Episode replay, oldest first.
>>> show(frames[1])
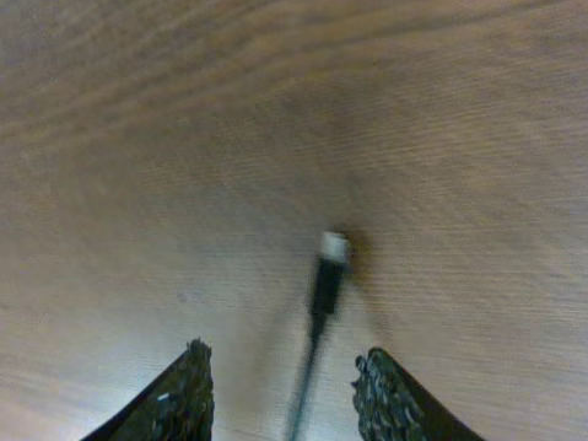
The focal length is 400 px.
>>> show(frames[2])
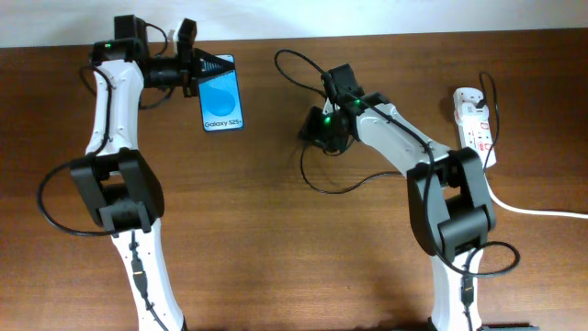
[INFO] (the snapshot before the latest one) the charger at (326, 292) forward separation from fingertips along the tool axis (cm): 3.3
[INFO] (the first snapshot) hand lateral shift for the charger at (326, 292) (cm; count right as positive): 1.1
